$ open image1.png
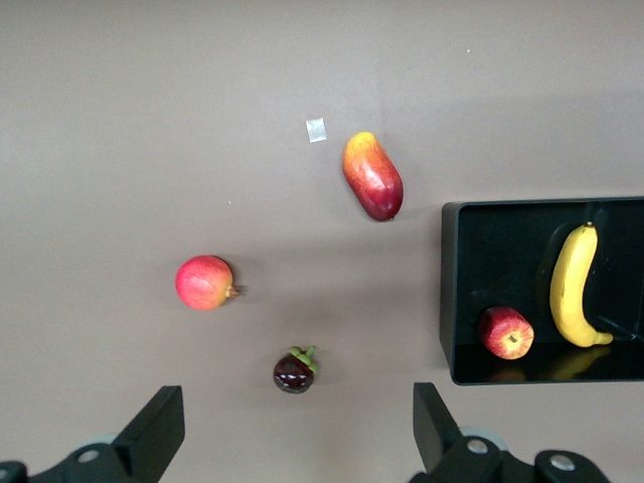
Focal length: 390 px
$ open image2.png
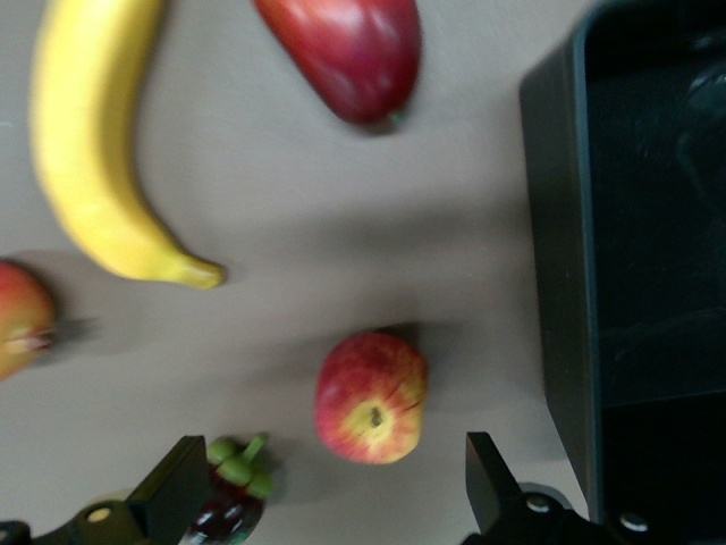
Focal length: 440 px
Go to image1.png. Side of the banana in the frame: right.
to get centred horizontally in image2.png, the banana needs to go right.
